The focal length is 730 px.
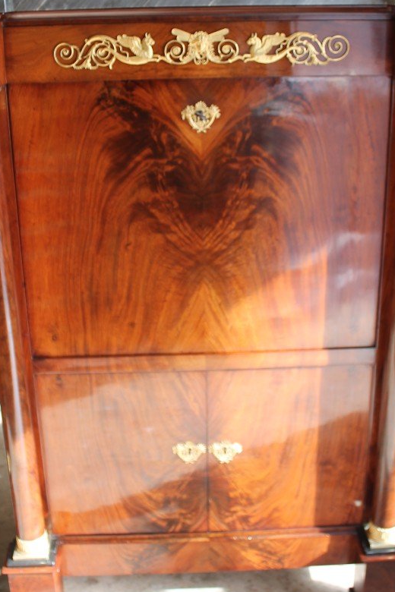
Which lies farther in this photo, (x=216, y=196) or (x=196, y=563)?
(x=196, y=563)

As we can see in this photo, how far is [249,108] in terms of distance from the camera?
1399mm

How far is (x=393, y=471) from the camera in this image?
1663 mm

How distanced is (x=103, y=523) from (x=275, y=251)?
0.77m

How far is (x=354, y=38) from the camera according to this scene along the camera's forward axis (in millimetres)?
1348

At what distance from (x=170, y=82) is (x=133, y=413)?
73 cm

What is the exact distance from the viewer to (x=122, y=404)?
1.64 m

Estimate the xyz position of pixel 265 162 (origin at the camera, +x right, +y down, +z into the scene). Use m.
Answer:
(0.14, -0.27, 1.44)

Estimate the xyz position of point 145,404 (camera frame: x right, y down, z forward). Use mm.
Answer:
(-115, 238, 1641)

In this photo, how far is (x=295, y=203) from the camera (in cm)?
147

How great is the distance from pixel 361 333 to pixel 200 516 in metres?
0.57

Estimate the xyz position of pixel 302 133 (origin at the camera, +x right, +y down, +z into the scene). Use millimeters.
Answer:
(207, -320, 1420)

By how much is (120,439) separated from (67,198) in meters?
0.56

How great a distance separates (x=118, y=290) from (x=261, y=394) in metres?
0.40

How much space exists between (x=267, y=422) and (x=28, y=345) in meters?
0.55

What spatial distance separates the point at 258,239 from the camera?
4.92ft

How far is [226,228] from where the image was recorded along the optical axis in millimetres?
1490

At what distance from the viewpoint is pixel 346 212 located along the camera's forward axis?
1485mm

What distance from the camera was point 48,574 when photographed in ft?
5.61

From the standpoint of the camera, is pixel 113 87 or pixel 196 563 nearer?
pixel 113 87

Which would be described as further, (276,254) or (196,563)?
(196,563)
